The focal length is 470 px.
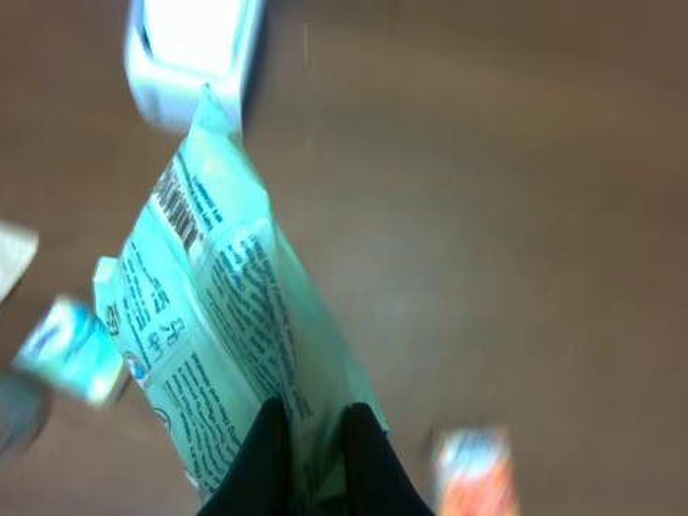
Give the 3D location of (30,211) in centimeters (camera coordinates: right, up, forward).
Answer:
(-25.5, 3.8, 37.0)

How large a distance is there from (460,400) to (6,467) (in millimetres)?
342

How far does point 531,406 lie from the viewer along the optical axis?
363 millimetres

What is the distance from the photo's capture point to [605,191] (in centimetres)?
40.0

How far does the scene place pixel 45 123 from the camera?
1.262 feet

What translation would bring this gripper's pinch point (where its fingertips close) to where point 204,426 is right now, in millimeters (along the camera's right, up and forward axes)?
(-29, -3, 8)

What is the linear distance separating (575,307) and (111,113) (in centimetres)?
42.0

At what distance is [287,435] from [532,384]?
0.338m

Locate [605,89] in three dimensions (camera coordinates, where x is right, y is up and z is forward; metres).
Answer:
(0.234, 0.151, 0.419)

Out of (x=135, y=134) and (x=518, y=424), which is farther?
(x=135, y=134)

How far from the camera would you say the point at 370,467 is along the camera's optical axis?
0.065 meters

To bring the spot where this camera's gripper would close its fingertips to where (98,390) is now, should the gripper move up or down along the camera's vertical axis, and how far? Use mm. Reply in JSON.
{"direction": "down", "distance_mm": 58}

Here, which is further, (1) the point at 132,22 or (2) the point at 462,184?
(2) the point at 462,184

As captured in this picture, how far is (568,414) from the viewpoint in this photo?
36.3cm

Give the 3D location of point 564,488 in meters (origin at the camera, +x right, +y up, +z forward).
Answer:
(0.166, -0.174, 0.353)

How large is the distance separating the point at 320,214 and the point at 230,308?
293 millimetres

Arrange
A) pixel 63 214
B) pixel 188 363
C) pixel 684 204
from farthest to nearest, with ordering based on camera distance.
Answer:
pixel 684 204 > pixel 63 214 > pixel 188 363

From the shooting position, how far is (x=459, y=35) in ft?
1.385

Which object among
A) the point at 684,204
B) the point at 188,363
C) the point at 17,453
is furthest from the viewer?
the point at 684,204

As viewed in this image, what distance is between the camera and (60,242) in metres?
0.366

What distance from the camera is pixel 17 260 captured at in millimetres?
356

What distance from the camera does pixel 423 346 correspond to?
367 millimetres

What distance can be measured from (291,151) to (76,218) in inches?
7.24

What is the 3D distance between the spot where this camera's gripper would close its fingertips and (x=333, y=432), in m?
0.017

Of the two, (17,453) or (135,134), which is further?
(135,134)

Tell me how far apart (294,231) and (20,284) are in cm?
22.0

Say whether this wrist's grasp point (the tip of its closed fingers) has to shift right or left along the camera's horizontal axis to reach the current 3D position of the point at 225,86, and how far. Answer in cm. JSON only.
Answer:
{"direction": "left", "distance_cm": 8.4}
